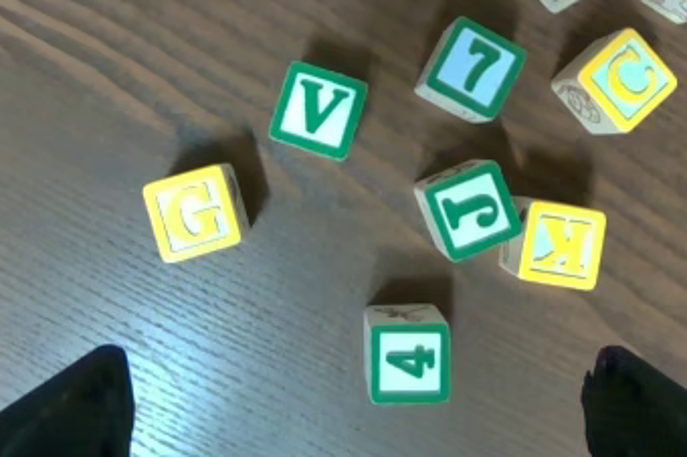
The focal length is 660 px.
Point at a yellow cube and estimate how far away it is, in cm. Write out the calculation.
Position in the image: (194, 199)
Edges: (152, 225), (241, 200)
Size in the image = √((241 - 152)² + (225 - 200)²) = 92 px
Real size ≈ 3.4 cm
Distance from the camera = focal length × real size / size in the image = 660 × 3.4 / 92 = 24.4 cm
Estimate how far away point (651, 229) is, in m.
0.28
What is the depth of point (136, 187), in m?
0.27
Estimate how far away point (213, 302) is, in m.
0.27
